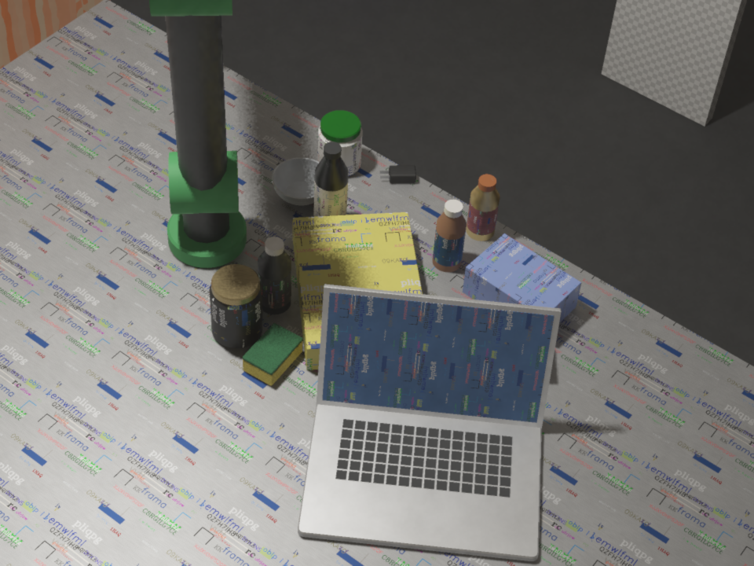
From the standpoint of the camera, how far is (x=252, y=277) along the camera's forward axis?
232.2 centimetres

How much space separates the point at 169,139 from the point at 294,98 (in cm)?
112.3

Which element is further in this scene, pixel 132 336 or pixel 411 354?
pixel 132 336

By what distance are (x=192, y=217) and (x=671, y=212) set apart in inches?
60.26

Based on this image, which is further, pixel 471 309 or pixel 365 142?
pixel 365 142

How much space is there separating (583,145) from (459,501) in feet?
5.623

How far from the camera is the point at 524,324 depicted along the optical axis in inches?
86.44

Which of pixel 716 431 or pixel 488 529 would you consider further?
pixel 716 431

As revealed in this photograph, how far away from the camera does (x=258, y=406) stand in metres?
2.307

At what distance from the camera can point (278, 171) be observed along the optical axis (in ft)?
8.563

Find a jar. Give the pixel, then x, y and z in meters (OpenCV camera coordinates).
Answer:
[344, 134], at (-0.057, -0.260, 2.580)

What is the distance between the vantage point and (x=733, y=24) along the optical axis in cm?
354.0

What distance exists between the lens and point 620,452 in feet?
7.492

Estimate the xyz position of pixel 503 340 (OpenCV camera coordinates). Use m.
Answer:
(0.190, 0.087, 2.214)

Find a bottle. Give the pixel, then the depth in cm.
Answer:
(275,277), 236.3 cm

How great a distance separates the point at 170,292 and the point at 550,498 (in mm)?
719

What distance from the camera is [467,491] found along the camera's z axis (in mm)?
2207

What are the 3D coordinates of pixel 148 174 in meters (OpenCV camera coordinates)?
(-0.410, -0.193, 2.633)

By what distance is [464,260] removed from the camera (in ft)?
8.311
